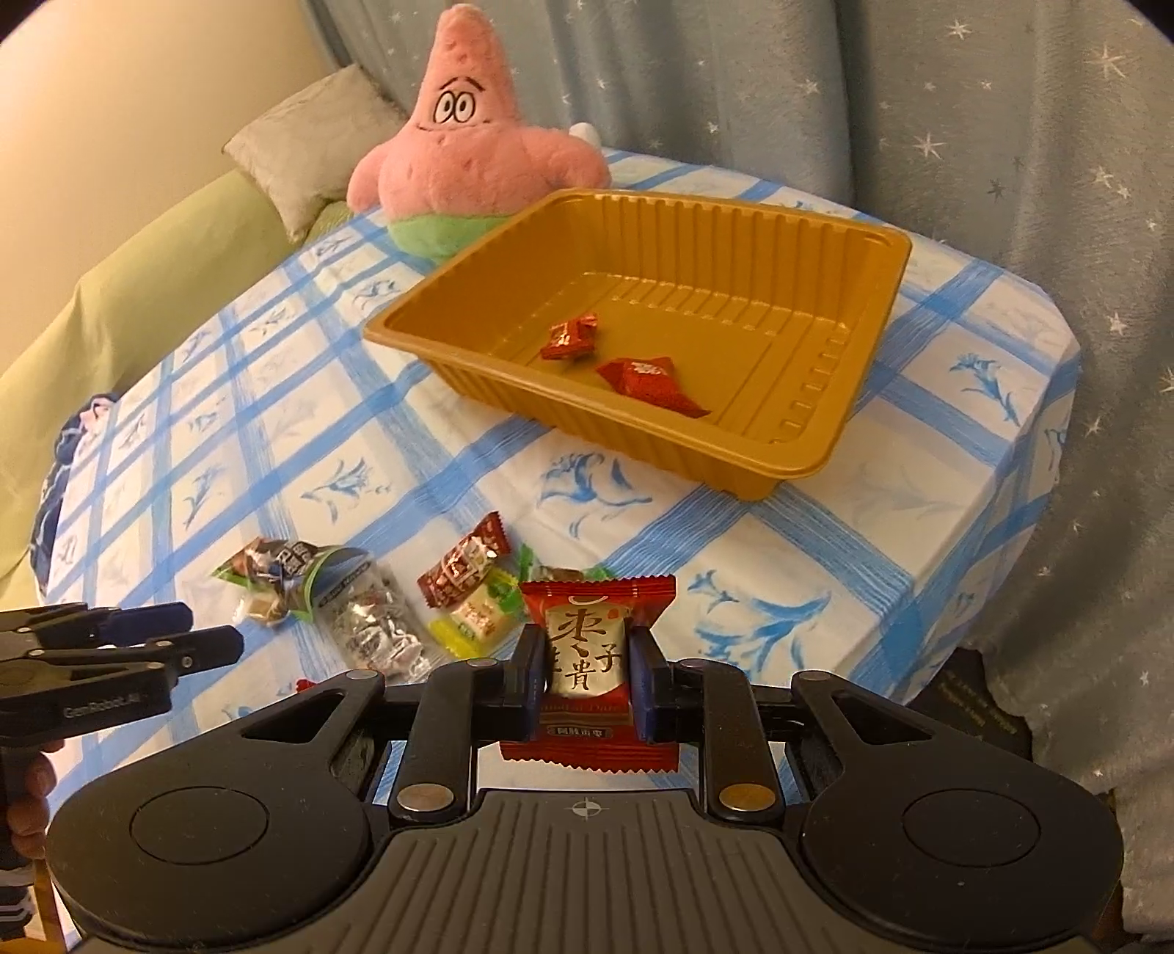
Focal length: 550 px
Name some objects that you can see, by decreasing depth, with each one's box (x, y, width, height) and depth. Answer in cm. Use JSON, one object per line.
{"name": "beige pillow", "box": [224, 65, 182, 178], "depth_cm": 101.5}
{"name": "pink starfish plush toy", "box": [347, 4, 263, 257], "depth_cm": 36.9}
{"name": "orange plastic tray", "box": [365, 191, 546, 309], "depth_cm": 33.1}
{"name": "clear plastic snack packet", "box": [214, 538, 231, 144], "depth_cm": 24.5}

